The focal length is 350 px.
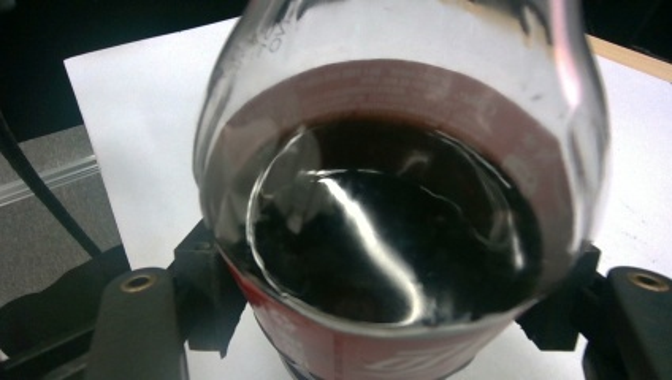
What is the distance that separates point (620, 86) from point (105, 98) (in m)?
0.531

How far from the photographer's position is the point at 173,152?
0.295m

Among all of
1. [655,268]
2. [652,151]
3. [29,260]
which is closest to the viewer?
[655,268]

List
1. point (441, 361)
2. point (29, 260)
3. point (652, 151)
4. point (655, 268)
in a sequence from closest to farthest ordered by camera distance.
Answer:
point (441, 361) → point (655, 268) → point (652, 151) → point (29, 260)

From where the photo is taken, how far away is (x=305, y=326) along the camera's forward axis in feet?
0.209

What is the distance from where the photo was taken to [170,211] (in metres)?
0.252

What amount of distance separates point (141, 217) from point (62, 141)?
1609 mm

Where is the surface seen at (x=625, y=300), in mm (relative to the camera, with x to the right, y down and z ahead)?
(52, 20, 61)

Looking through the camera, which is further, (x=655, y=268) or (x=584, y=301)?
(x=655, y=268)

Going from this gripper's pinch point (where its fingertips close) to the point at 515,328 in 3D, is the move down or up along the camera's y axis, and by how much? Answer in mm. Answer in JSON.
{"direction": "down", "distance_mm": 70}

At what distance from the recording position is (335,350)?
0.214 feet

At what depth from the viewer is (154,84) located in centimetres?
37.0

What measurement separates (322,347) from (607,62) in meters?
0.479

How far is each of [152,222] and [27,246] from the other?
1254mm

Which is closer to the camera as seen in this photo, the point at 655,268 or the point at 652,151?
the point at 655,268

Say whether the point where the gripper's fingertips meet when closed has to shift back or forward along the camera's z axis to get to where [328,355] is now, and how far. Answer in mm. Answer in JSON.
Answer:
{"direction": "back", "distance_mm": 44}

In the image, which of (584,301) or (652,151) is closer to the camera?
(584,301)

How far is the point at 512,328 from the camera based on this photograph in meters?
0.188

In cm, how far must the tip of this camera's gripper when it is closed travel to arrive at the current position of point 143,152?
25.7

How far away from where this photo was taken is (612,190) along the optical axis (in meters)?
0.254

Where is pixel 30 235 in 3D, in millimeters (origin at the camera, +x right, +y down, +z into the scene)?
(-1025, 154, 1151)

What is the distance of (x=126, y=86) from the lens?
1.213 feet

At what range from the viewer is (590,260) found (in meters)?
0.073

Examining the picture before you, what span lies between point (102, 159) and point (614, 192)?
41.0 centimetres

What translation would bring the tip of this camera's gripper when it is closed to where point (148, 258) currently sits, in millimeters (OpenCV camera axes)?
(-132, 39, 114)

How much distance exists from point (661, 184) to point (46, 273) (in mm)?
1424

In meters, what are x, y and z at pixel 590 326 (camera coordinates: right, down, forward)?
(0.052, 0.028, 0.069)
